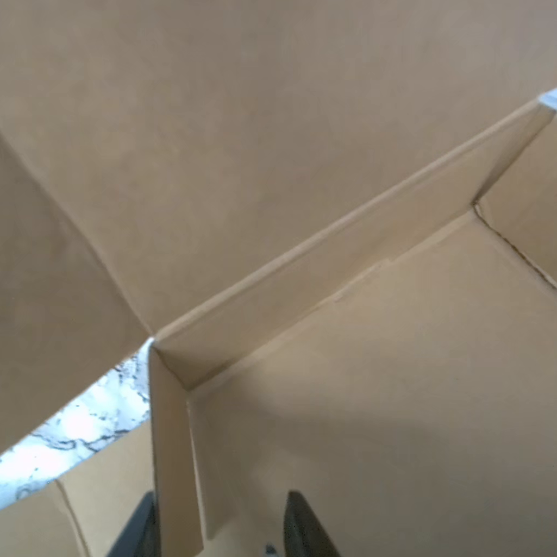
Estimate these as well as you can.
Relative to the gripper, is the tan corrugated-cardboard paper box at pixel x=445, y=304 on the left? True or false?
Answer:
False
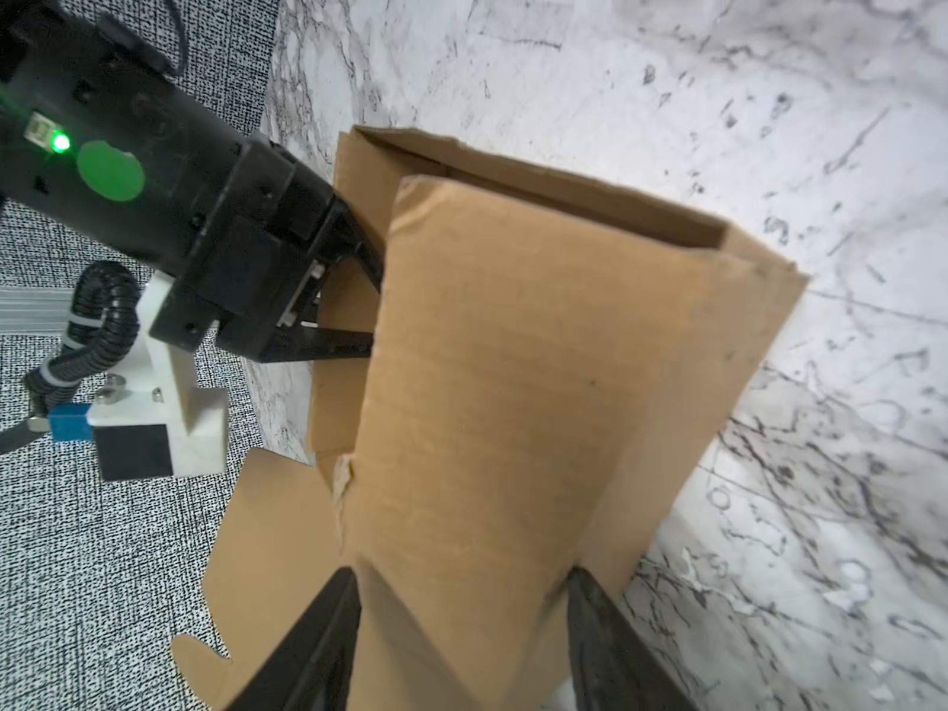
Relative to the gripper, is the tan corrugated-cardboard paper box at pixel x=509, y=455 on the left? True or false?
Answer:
False
